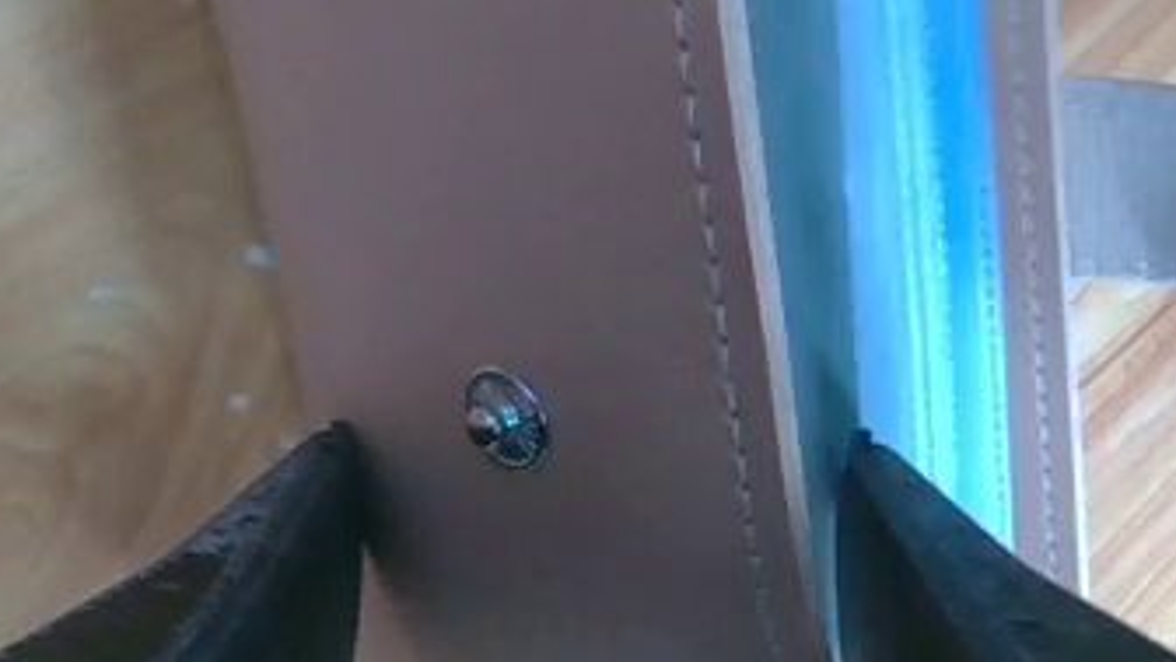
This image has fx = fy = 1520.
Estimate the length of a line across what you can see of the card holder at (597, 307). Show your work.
Physical size ≈ 7.5 cm
Edges: (299, 358), (1059, 230)
Size in the image = sqrt((1059 - 299)^2 + (358 - 230)^2) = 771 px
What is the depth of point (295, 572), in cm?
11.0
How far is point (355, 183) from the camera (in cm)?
13.5
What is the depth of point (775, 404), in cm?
11.7
